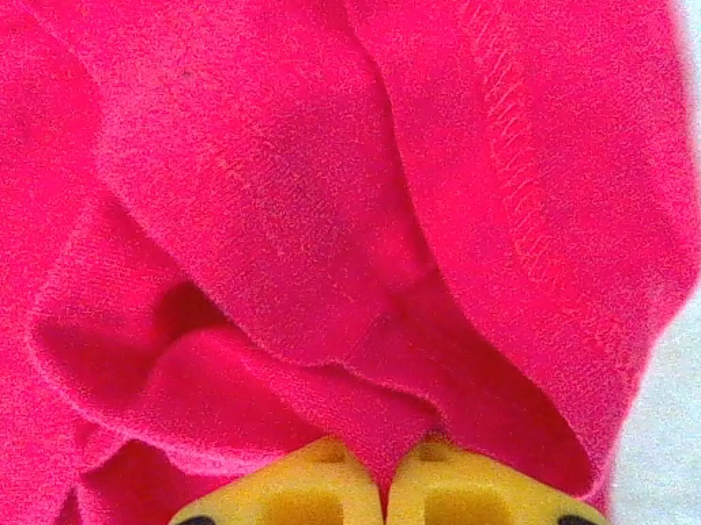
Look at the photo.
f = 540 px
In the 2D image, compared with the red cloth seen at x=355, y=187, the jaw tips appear lower.
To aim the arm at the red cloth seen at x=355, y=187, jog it 5 millimeters to the left and 40 millimeters up.
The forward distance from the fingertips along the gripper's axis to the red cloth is 29 millimeters.
